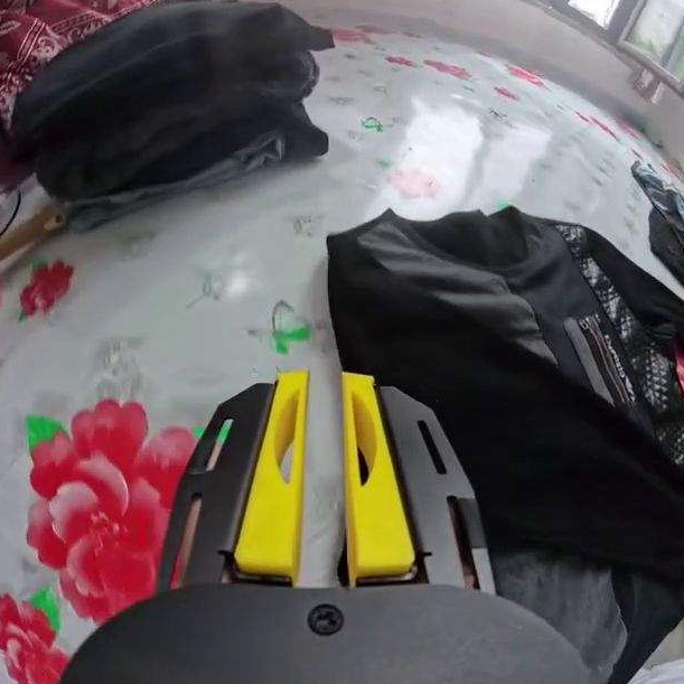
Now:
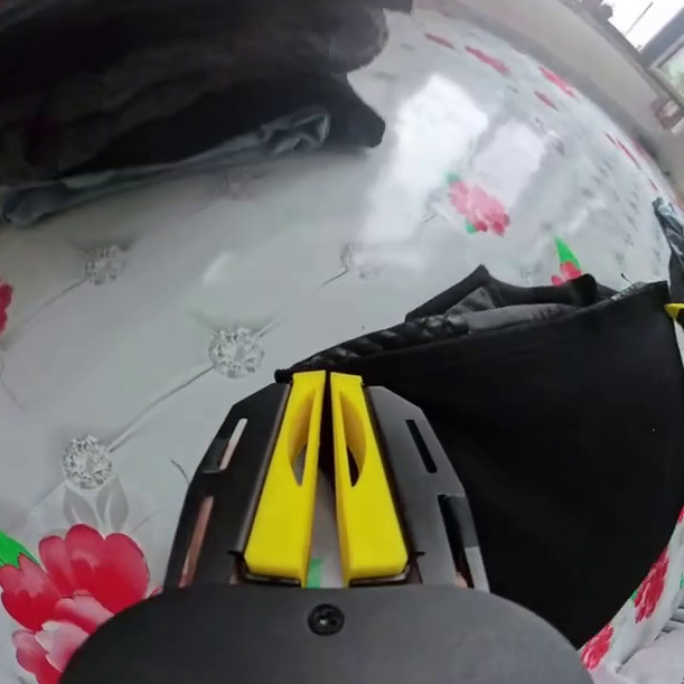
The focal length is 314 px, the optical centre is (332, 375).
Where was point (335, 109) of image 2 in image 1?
[285, 131]
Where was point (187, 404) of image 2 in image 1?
[187, 317]
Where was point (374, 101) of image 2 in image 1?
[321, 121]
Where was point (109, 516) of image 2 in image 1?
[127, 391]
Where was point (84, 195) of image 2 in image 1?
[124, 207]
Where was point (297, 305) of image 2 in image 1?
[262, 256]
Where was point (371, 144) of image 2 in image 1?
[319, 153]
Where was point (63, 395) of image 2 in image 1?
[107, 322]
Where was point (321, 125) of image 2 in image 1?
[277, 145]
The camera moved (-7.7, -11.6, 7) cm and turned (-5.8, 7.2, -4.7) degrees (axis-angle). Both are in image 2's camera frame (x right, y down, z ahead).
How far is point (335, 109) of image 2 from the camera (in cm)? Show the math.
Match in image 1: (285, 131)
Lens distortion: too large to triangulate
Estimated depth ≈ 23.4 cm
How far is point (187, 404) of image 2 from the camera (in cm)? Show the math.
Match in image 1: (187, 317)
Lens distortion: too large to triangulate
Estimated depth ≈ 18.9 cm
